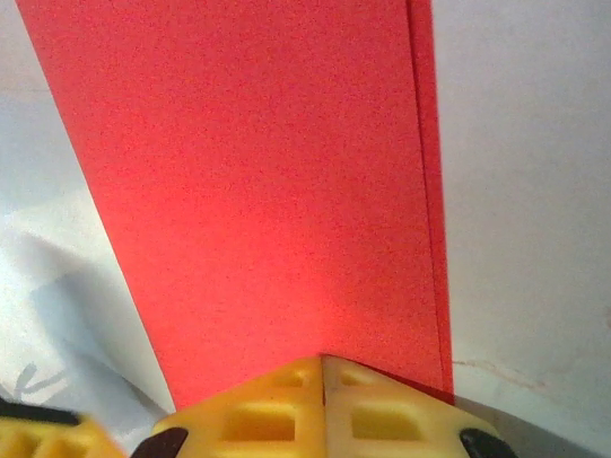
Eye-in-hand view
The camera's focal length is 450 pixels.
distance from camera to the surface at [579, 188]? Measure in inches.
2.0 inches
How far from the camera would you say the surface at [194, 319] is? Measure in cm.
12.1 centimetres
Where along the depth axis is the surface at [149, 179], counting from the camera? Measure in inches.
4.2 inches
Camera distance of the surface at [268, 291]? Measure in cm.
9.6 centimetres
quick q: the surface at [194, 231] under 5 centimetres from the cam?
No
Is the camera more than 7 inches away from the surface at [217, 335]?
No
